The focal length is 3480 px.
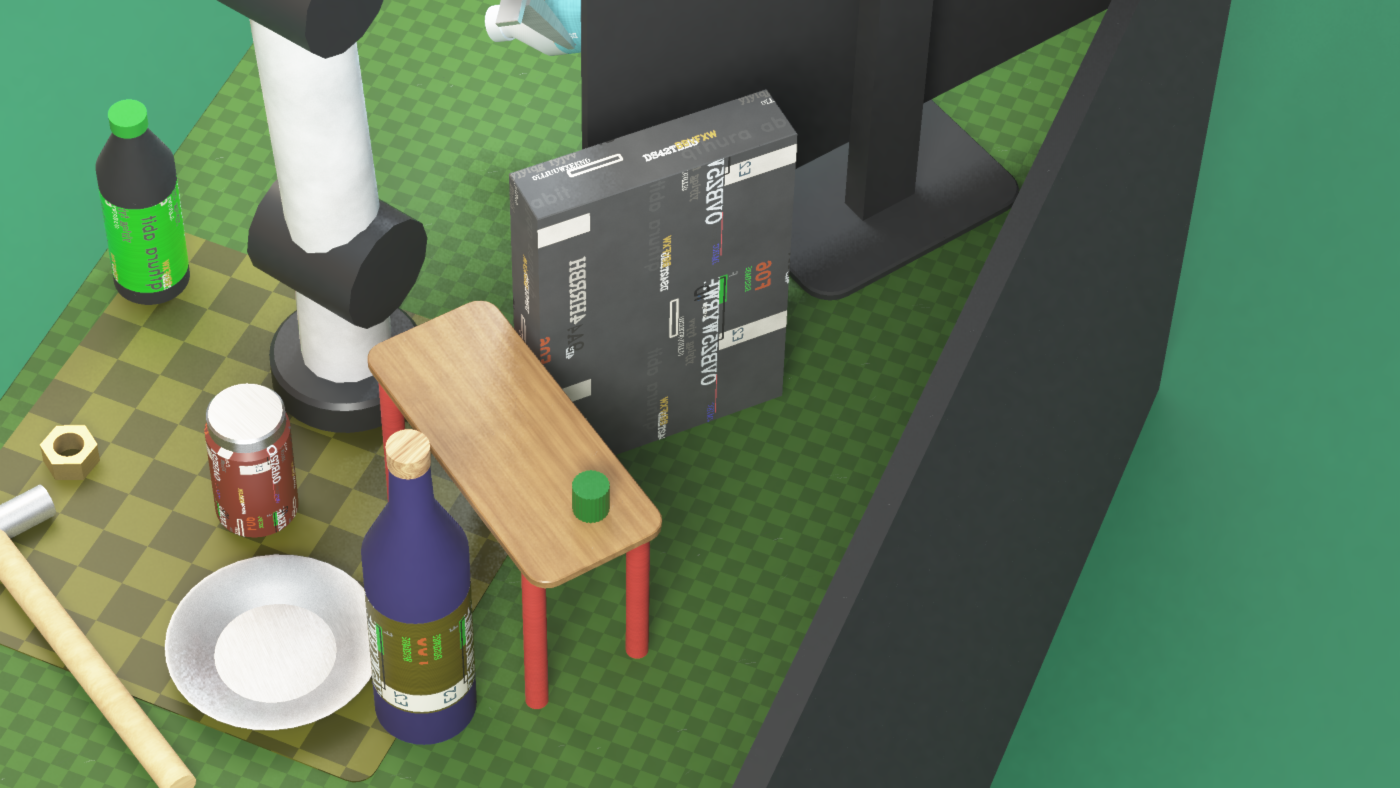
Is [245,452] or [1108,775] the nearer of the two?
[245,452]

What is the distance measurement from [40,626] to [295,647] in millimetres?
191

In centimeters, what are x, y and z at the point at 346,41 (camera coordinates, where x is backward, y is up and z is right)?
(-244.4, 24.7, -24.8)

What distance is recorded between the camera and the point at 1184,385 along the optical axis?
3611 millimetres

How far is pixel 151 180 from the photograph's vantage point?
2.74 meters

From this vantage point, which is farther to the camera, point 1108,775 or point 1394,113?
point 1394,113

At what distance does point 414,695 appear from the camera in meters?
2.52

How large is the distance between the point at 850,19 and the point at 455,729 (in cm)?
64.8

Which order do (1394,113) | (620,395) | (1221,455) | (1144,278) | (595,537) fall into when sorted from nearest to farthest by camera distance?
(595,537) → (620,395) → (1144,278) → (1221,455) → (1394,113)

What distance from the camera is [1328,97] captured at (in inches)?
153.07

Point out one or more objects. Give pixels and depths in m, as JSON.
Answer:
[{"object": "jar", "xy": [251, 460], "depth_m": 2.615}, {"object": "plate", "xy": [270, 642], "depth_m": 2.623}]

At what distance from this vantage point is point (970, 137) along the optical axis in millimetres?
2975

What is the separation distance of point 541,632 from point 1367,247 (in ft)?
4.96

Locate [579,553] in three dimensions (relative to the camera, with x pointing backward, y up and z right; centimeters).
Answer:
(-247.0, -11.3, -8.5)

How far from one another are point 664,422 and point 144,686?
45.8 cm

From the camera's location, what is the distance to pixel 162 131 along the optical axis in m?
3.82

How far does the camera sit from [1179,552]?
3.47 meters

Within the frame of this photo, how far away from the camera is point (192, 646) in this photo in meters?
2.61
